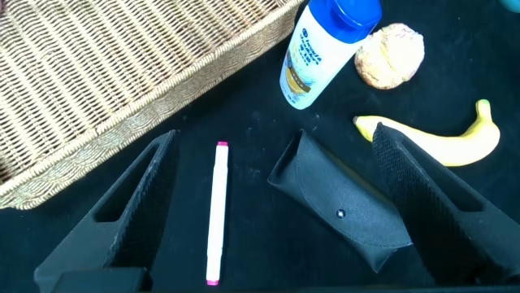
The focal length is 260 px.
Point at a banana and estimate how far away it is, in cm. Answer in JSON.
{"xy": [457, 150], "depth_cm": 30.2}
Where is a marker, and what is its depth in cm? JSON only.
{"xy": [217, 212], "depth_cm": 28.8}
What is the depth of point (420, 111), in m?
0.342
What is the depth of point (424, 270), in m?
0.301
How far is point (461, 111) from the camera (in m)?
0.348
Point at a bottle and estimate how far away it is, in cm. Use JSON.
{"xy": [338, 21], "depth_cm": 17.9}
